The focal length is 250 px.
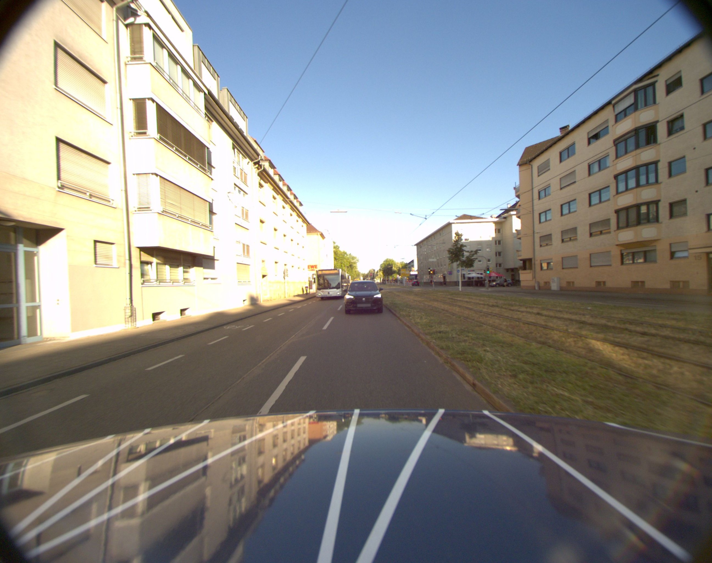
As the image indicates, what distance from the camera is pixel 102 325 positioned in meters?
8.01

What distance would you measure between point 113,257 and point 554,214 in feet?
117

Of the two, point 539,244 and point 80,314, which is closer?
point 80,314

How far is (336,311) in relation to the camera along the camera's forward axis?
47.2ft

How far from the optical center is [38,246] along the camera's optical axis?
7.05 m

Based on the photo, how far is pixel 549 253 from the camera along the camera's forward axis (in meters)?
28.1

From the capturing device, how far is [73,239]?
731 cm

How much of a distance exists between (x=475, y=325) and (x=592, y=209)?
23208 millimetres

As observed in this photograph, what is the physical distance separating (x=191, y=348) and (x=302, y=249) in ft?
102

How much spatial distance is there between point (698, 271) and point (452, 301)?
1451 centimetres

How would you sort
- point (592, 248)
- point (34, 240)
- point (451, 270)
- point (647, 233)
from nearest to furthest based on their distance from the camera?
point (34, 240) → point (647, 233) → point (592, 248) → point (451, 270)

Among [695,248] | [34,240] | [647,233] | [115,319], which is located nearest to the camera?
[34,240]

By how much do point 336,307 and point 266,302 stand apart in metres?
8.07

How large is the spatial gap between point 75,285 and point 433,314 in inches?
518

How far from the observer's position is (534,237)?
30373mm

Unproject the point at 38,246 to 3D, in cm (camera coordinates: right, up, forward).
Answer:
(-897, 107, 703)

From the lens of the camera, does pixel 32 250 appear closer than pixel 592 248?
Yes

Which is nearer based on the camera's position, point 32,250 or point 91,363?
point 91,363

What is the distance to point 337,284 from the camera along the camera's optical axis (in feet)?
77.1

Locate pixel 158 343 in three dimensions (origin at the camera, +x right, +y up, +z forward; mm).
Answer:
(-5819, -1735, 7313)

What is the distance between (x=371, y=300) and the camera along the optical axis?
12581 mm

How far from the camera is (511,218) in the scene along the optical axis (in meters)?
55.0

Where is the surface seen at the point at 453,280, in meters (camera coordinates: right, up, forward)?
(22.34, 0.85, 58.35)
